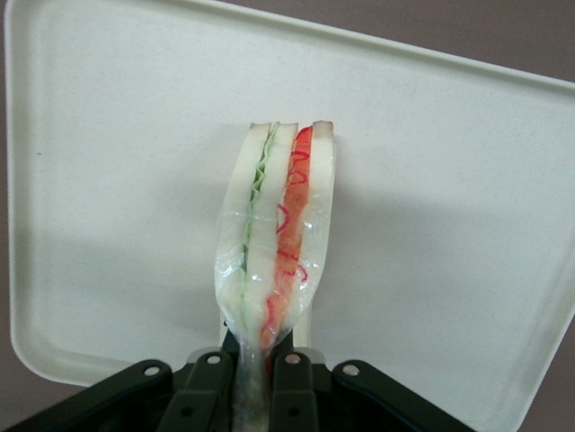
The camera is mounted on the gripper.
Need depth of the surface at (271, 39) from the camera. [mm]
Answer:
Around 202 mm
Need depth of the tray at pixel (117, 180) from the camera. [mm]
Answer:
Around 224 mm
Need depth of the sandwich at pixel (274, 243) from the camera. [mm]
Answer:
Around 139 mm
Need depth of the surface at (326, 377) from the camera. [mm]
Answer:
Around 114 mm
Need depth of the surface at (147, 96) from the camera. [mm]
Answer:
Around 211 mm
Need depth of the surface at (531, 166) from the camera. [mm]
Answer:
Around 220 mm
